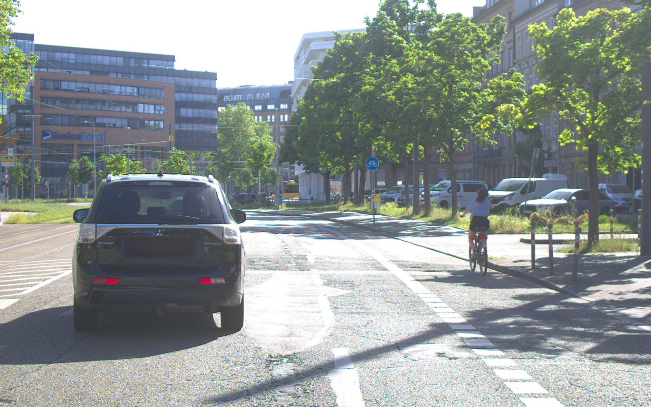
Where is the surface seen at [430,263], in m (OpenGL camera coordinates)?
(2.34, -1.39, -25.40)

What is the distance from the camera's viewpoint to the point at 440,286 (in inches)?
759

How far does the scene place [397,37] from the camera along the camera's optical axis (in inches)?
2090

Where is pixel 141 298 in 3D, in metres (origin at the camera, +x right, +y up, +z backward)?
(-1.74, -0.95, -11.12)

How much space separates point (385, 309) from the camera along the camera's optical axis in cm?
1540

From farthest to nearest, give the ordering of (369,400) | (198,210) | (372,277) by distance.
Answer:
(372,277)
(198,210)
(369,400)

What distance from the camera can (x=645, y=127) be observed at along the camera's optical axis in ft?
83.7

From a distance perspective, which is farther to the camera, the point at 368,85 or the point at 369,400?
the point at 368,85

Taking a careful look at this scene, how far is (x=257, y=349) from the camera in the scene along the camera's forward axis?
1112 centimetres

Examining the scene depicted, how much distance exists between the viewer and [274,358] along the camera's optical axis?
10.6 m

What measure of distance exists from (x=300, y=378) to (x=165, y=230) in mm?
2381

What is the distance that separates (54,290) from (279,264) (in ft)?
24.4

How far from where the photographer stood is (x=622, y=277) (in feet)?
65.0

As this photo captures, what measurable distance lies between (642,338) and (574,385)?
11.6 feet

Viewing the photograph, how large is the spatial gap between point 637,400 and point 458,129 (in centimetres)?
3996

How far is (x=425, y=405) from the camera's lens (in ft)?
27.2

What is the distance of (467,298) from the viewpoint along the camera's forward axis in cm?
1708

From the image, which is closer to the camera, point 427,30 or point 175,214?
point 175,214

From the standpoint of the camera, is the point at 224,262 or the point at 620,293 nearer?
the point at 224,262

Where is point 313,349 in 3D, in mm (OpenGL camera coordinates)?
(-98, -1436, -11203)

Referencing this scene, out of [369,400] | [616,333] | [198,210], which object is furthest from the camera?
[616,333]

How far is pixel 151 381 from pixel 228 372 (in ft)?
2.61

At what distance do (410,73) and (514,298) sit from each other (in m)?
31.7
